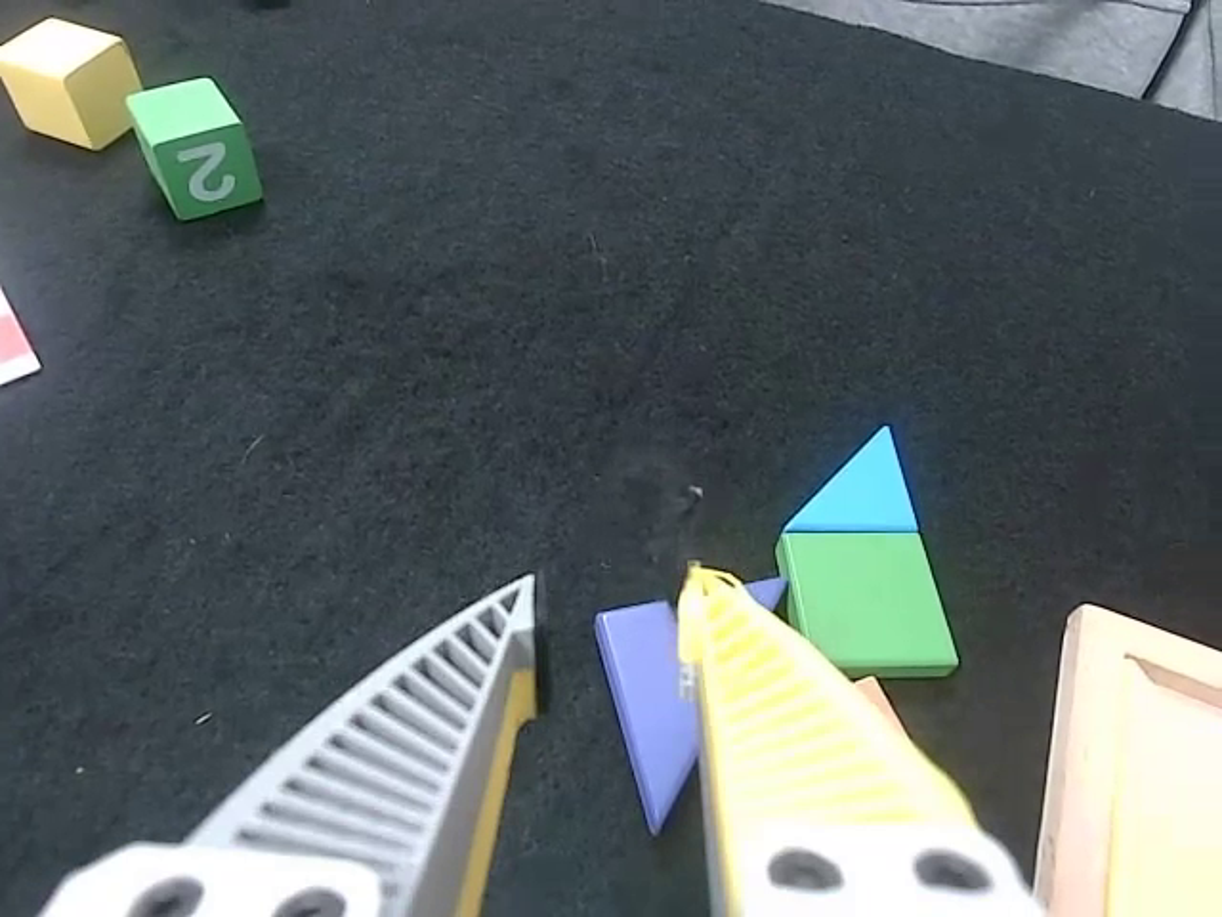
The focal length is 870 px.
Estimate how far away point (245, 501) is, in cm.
21.3
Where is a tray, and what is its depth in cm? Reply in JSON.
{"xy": [1108, 765], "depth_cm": 18.1}
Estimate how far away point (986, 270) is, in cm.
27.9
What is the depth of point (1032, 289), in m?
0.274
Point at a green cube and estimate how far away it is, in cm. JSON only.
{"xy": [197, 148], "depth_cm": 25.7}
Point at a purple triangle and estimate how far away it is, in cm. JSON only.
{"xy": [646, 711], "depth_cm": 17.9}
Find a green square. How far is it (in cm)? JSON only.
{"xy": [863, 597], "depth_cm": 19.8}
